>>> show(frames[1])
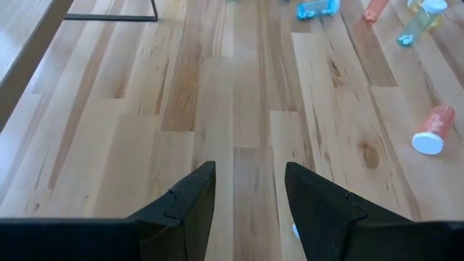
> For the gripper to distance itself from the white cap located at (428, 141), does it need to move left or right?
left
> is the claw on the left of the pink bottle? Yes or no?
yes
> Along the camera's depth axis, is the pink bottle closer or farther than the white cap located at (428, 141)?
farther
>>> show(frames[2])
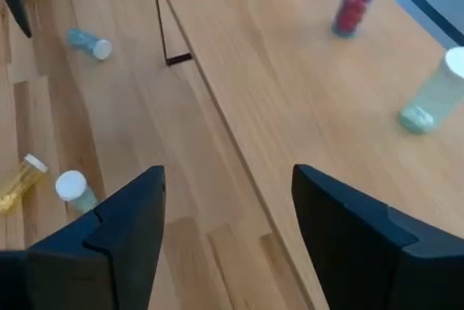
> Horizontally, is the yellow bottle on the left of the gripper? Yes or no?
yes
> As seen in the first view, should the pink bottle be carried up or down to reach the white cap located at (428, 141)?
down
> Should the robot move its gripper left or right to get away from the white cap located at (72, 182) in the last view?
right
